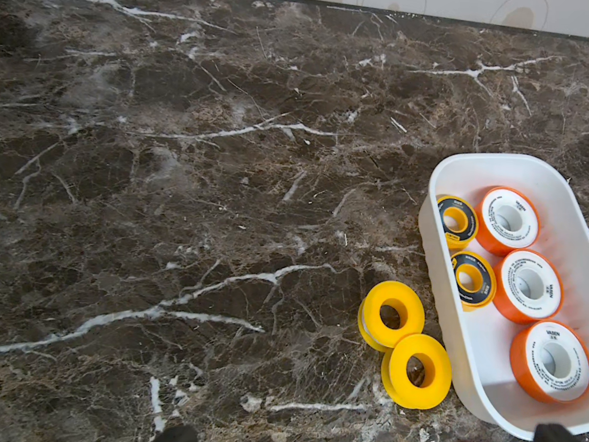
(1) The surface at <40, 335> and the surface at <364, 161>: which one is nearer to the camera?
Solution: The surface at <40, 335>.
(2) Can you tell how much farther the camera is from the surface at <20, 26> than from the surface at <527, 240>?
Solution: 11.7 cm.
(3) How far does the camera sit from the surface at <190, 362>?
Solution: 31.1 cm.
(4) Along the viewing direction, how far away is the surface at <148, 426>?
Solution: 29.1 cm.
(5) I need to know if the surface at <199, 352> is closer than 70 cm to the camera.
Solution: Yes.
